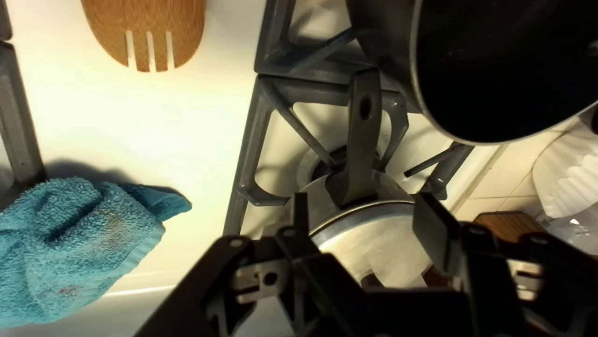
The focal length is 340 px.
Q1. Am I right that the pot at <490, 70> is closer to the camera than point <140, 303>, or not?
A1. Yep

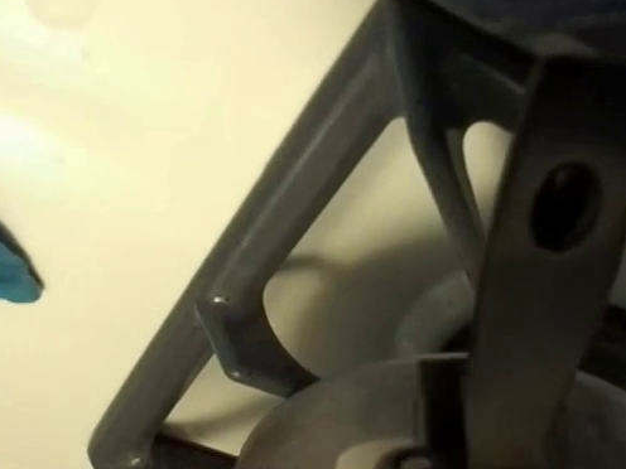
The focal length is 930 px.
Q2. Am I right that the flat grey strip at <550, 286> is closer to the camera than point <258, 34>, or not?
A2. Yep

